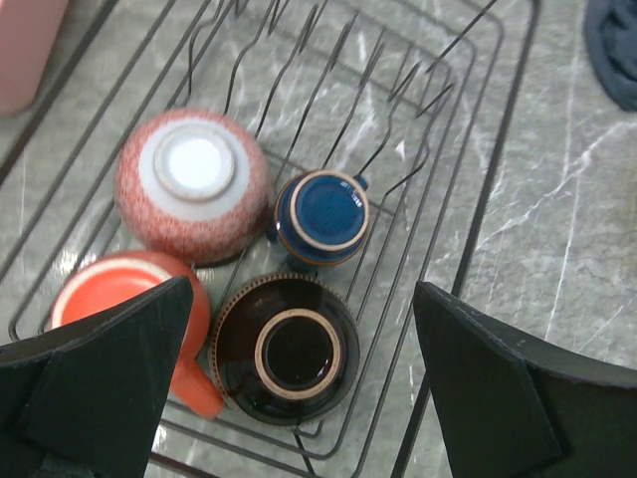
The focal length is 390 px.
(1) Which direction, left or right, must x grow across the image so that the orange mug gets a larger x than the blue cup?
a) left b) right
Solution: a) left
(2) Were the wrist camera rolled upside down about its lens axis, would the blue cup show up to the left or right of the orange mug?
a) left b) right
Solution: a) left
